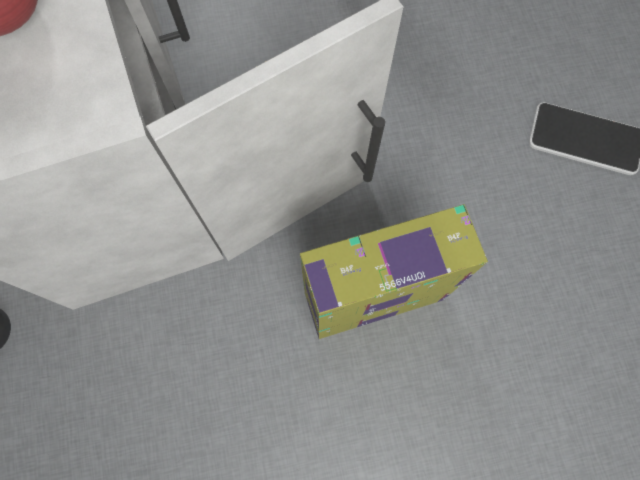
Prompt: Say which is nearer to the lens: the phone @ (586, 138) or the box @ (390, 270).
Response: The box sits closer.

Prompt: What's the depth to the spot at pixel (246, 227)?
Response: It's about 25.9 in away.

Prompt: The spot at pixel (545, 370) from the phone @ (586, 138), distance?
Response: roughly 12.5 in

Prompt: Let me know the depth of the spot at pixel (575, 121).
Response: It's 30.6 in away.

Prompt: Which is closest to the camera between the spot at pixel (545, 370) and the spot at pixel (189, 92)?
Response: Going with the spot at pixel (545, 370).

